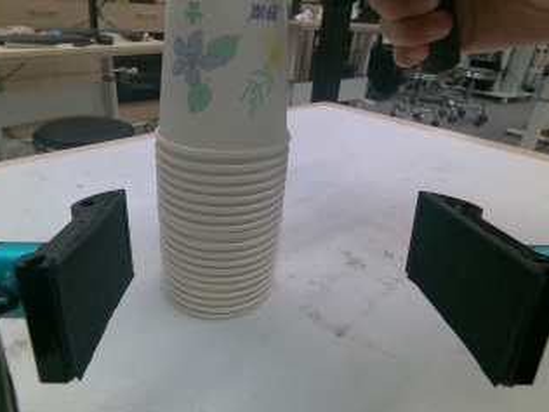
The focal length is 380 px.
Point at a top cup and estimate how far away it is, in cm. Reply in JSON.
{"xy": [224, 56], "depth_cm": 15.9}
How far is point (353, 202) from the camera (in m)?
0.361
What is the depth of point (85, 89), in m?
1.879
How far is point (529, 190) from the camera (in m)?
0.408
